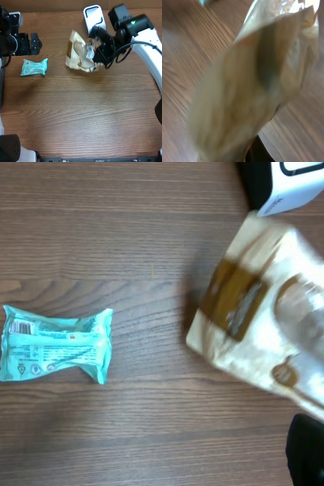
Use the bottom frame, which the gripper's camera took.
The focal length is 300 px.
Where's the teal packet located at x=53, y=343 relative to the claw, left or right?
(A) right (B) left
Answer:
B
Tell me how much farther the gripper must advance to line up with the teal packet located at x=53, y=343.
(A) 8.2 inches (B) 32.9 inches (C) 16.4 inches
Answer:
A
